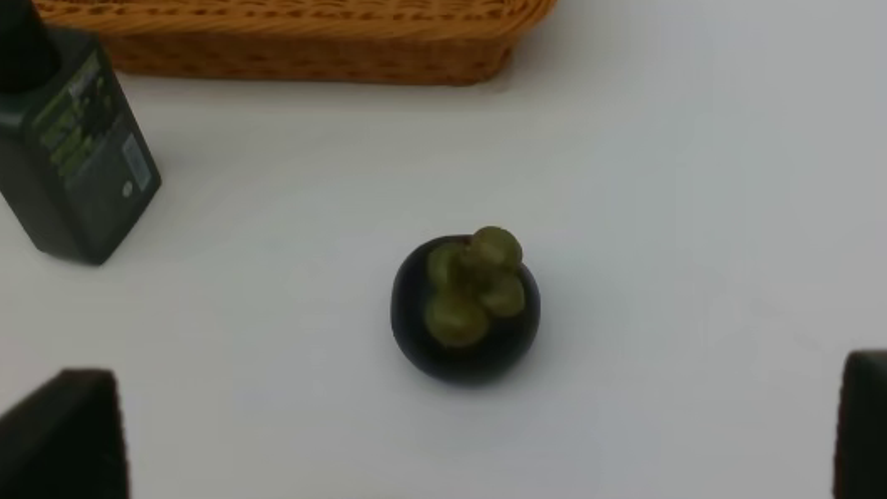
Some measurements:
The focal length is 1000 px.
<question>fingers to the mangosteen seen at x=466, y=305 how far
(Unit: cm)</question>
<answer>approx. 28.5 centimetres</answer>
